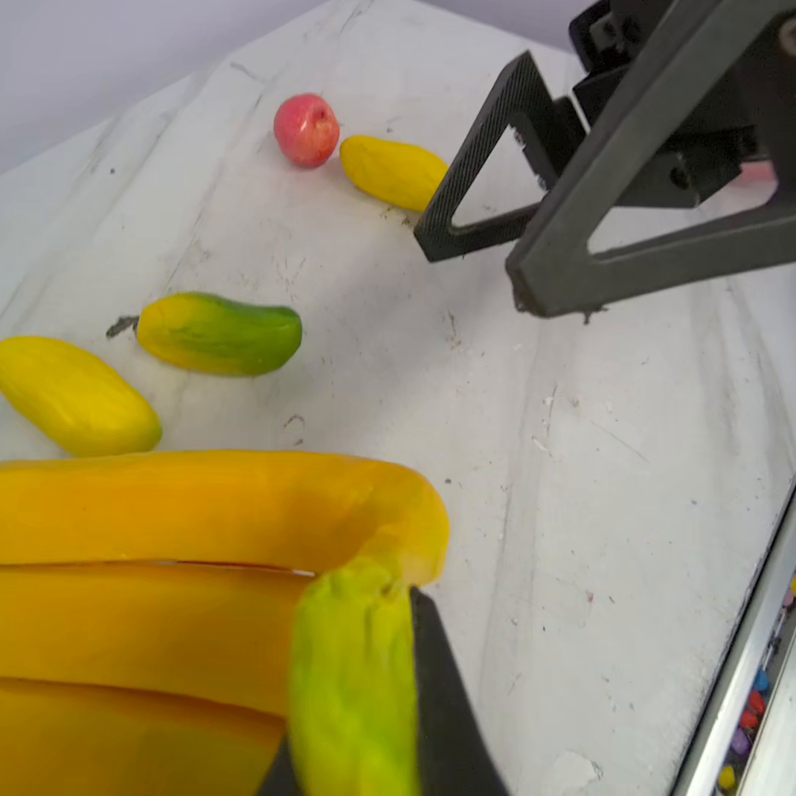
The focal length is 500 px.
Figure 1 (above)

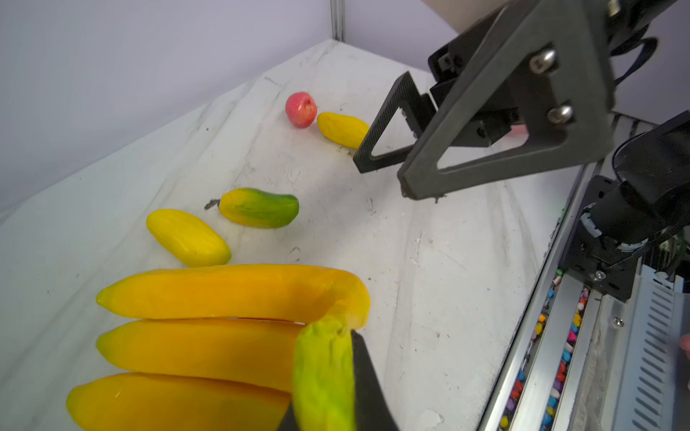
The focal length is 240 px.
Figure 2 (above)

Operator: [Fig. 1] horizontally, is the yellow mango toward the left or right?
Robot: left
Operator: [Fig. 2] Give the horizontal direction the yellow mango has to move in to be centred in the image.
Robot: right
